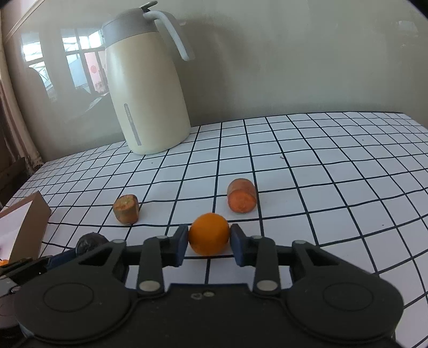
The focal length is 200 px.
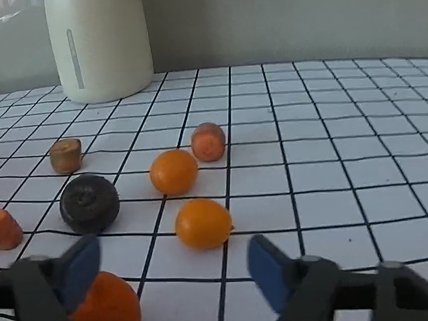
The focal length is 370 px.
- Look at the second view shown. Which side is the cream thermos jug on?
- Left
